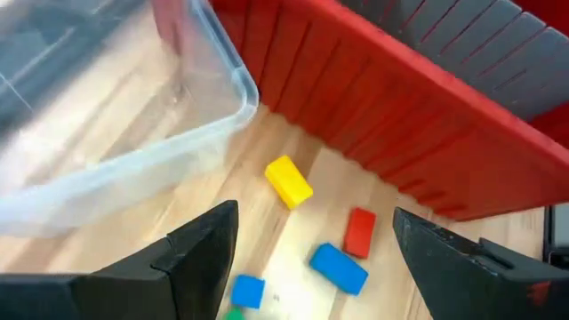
I'd like the distance from the camera to the red block at (359, 232). 0.368 meters
Compute the depth of the yellow block at (288, 180) in camera coordinates. 0.354 meters
From where this photo was taken, how far away is the blue block at (339, 268)? 0.334 meters
Work out how far the spot at pixel (253, 274) is from the camera's viewpoint. 0.334 meters
